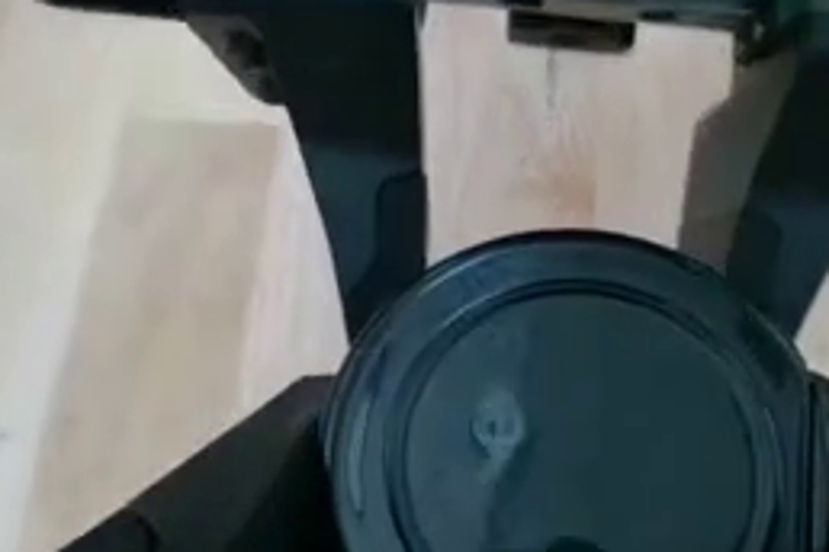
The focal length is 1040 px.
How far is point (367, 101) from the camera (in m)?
0.151
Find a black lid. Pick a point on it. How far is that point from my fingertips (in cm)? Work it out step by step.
Where the fingertips would meet: at (548, 405), depth: about 11.0 cm
Black lid: at (576, 476), depth: about 8.7 cm
Forward = object depth - fingertip depth = 8.7 - 11.0 = -2.3 cm
Right of the fingertips: about 0.0 cm
Down from the fingertips: about 0.2 cm
Distance = sqrt(forward^2 + right^2 + down^2) = sqrt((-2.3)^2 + 0.0^2 + 0.2^2) = 2.3 cm
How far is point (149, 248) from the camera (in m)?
0.299
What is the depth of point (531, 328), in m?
0.093
